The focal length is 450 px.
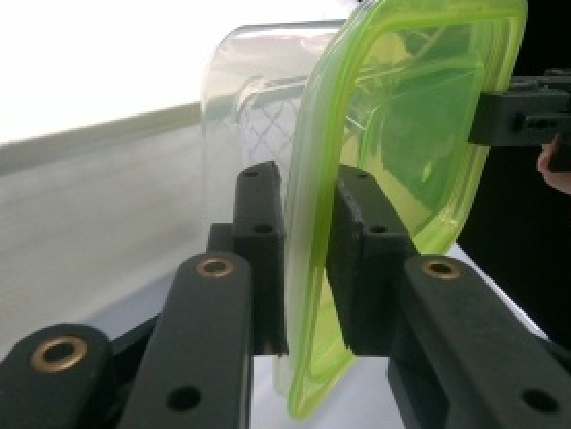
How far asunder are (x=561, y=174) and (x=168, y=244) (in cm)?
27.7

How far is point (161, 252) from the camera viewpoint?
0.354 m

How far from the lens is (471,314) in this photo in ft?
0.214

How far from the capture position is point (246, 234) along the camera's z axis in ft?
0.268

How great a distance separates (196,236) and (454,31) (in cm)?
26.4

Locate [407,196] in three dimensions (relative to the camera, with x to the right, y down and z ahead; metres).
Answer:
(0.057, -0.008, 0.213)

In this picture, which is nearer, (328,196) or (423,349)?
(423,349)

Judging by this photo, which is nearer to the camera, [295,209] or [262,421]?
[295,209]

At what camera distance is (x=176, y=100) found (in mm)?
460

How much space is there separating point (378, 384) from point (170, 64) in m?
0.390

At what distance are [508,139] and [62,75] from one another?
381mm

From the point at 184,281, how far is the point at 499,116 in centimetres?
17.8

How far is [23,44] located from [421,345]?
0.468 m

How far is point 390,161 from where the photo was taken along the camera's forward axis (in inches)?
7.73

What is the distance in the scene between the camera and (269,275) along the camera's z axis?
3.22 inches

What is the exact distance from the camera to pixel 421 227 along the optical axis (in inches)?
8.88

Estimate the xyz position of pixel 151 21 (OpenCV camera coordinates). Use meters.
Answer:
(-0.159, -0.227, 0.521)

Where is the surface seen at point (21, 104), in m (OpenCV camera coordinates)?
(-0.223, -0.093, 0.368)

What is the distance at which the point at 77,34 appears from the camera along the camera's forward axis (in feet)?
1.471

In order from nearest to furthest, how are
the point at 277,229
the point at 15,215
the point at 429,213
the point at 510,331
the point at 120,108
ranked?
the point at 510,331, the point at 277,229, the point at 429,213, the point at 15,215, the point at 120,108

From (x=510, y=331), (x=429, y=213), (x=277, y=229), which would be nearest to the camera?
(x=510, y=331)

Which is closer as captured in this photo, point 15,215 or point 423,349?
point 423,349

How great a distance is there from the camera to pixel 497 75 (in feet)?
0.648
